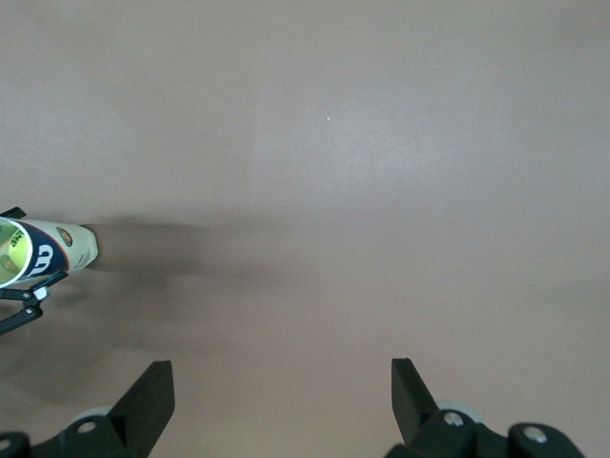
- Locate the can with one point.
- (42, 252)
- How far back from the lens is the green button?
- I can't see the green button here.
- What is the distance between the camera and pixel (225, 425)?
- Approximately 24.8 inches.
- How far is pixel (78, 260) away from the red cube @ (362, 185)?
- The camera can't see the red cube from here.
